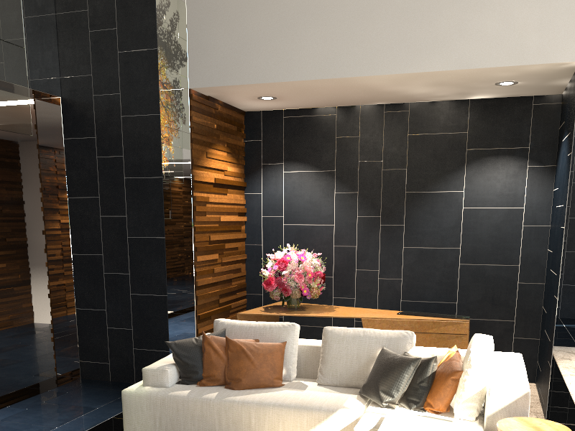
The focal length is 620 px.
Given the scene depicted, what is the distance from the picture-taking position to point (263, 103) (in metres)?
6.67

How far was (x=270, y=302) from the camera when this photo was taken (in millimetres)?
7069

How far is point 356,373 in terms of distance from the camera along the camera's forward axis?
14.6 ft

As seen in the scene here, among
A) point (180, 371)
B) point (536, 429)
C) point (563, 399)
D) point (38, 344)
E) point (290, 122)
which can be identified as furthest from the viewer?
point (38, 344)

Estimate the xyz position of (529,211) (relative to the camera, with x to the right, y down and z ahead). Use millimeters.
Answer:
(2369, -26, 6250)

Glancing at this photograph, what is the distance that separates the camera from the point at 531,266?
245 inches

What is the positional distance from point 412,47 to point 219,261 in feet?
8.82

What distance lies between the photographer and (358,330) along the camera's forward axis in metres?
4.59

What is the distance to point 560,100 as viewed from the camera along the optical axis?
619 cm

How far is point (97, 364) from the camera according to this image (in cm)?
629

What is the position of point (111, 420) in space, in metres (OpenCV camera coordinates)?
(-1.48, 1.69, 4.95)

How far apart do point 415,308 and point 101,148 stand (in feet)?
11.7

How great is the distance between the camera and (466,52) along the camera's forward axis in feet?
17.1

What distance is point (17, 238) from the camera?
9.70 metres

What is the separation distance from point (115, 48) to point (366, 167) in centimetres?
268

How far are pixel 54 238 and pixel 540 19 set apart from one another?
4769mm

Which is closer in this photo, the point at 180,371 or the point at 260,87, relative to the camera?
the point at 180,371

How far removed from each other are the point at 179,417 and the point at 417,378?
1.72 m

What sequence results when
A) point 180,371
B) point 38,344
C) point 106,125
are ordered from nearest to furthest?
point 180,371
point 106,125
point 38,344

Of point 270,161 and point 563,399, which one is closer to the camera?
point 563,399

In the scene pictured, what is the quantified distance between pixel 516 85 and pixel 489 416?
3.29 m

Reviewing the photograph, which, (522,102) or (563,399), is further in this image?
(522,102)

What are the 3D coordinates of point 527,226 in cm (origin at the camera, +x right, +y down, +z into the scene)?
(237, 12, 625)
